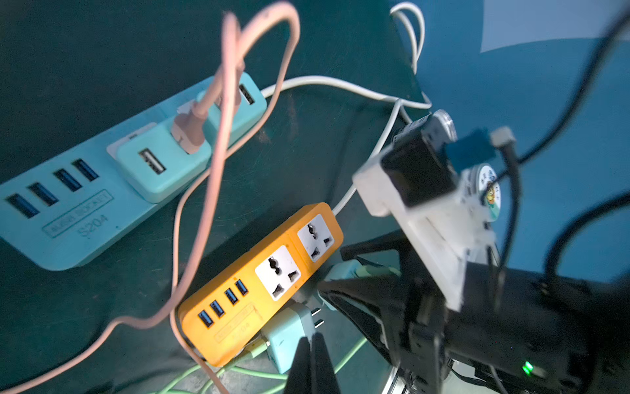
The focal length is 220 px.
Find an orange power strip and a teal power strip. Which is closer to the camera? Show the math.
Orange power strip: pixel (258, 286), depth ≈ 17.9 cm
Teal power strip: pixel (69, 218), depth ≈ 12.3 cm
Comparison: 12.3 < 17.9
Closer to the camera: teal power strip
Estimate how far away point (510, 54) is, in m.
0.327
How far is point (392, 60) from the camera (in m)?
0.349
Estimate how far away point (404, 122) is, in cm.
35.3
